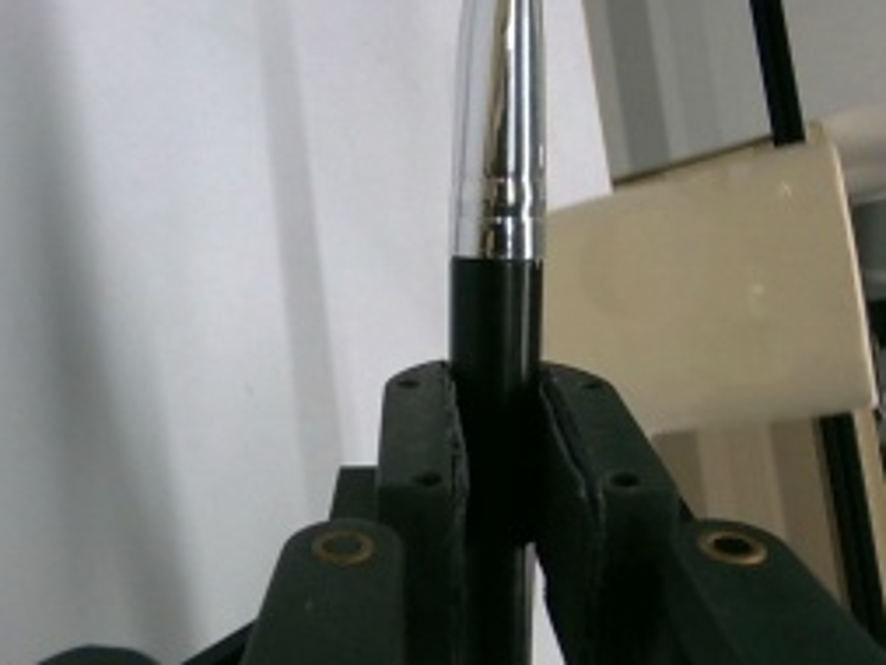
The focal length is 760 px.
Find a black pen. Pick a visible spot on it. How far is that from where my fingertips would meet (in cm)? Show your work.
Where the fingertips would meet: at (489, 425), depth: about 11.2 cm
Black pen: at (499, 106), depth: about 8.7 cm
Ahead = object depth - fingertip depth = 8.7 - 11.2 = -2.5 cm
Right of the fingertips: about -0.1 cm
Down from the fingertips: about -3.8 cm
Total distance = sqrt(ahead^2 + right^2 + down^2) = sqrt((-2.5)^2 + (-0.1)^2 + (-3.8)^2) = 4.5 cm
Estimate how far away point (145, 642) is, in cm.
12.1
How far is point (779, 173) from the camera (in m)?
0.220
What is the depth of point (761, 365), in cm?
22.0
